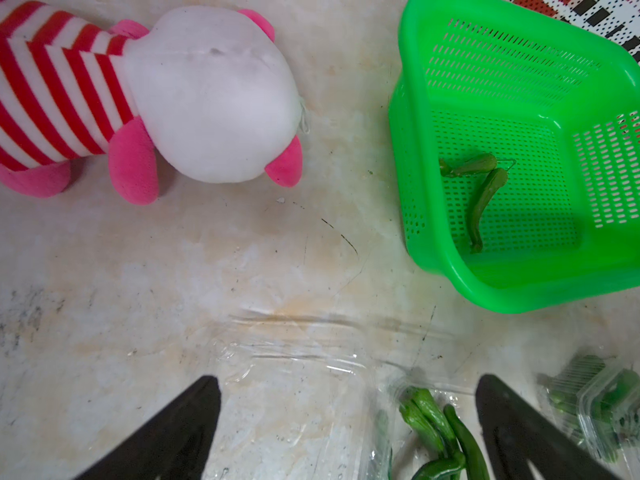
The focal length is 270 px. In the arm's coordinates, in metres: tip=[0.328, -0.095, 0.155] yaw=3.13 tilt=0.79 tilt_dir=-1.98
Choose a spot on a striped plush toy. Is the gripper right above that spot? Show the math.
Striped plush toy: at (68, 91)
Where the gripper would land: (283, 343)
Gap right in the image ≈ -0.134 m
Gap up in the image ≈ 0.135 m
Image right, in the arm's axes = (cos(yaw), sin(yaw)) = (cos(3.13), sin(3.13)) = (-1.000, 0.012)
Image up, in the arm's axes = (-sin(yaw), cos(yaw)) = (-0.012, -1.000)
Move = gap right × image right + gap up × image up = -0.134 × (-1.000, 0.012) + 0.135 × (-0.012, -1.000) = (0.132, -0.137) m
Goal = tip + move = (0.328, -0.095) + (0.132, -0.137) = (0.460, -0.232) m
Distance to move = √(0.132² + (-0.137)²) = 0.190 m
Lined up (within 0.02 m)? 0.190 ≥ 0.02, so no
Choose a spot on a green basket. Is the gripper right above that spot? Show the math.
Green basket: at (519, 87)
Where the gripper would land: (283, 343)
Gap right in the image ≈ 0.279 m
Gap up in the image ≈ 0.285 m
Image right, in the arm's axes = (cos(yaw), sin(yaw)) = (cos(3.13), sin(3.13)) = (-1.000, 0.012)
Image up, in the arm's axes = (-sin(yaw), cos(yaw)) = (-0.012, -1.000)
Move = gap right × image right + gap up × image up = 0.279 × (-1.000, 0.012) + 0.285 × (-0.012, -1.000) = (-0.282, -0.282) m
Goal = tip + move = (0.328, -0.095) + (-0.282, -0.282) = (0.046, -0.377) m
Distance to move = √((-0.282)² + (-0.282)²) = 0.399 m
Lined up (within 0.02 m)? 0.399 ≥ 0.02, so no
